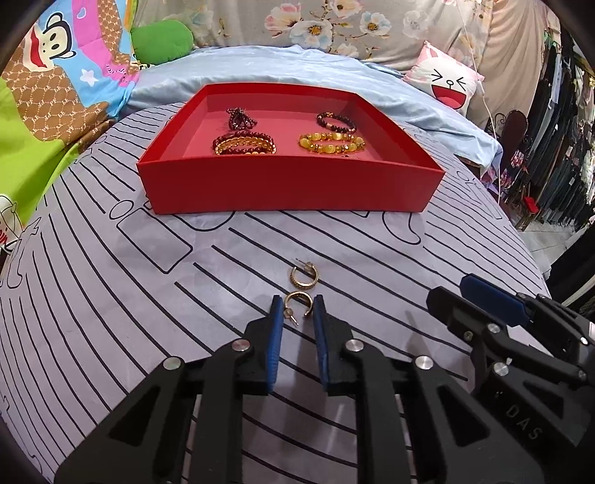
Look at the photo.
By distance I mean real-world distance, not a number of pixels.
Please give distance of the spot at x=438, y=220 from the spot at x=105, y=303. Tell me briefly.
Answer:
Around 29.0 centimeters.
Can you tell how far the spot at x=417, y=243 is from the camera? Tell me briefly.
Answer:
17.4 centimeters from the camera.
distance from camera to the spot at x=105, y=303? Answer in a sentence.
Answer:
It's 10.7 centimeters away.
